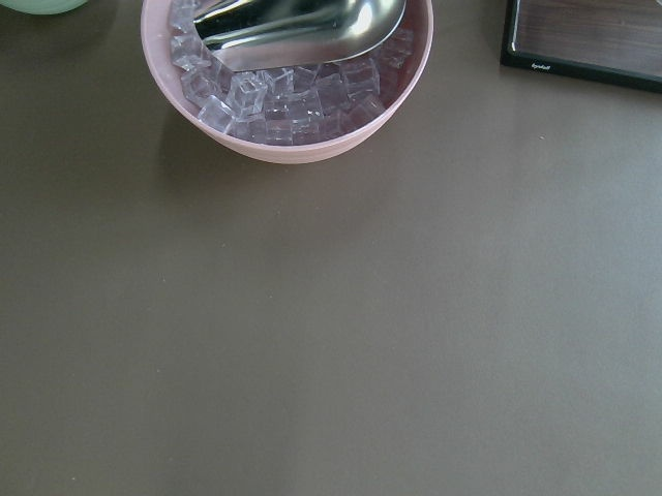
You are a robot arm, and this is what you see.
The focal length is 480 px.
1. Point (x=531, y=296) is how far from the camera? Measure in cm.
38 cm
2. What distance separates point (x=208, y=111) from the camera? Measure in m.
0.34 m
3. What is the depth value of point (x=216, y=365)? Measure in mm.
363 mm
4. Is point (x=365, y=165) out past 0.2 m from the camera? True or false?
true
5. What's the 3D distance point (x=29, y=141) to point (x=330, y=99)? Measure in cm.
26 cm
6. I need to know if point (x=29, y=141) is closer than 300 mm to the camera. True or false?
false
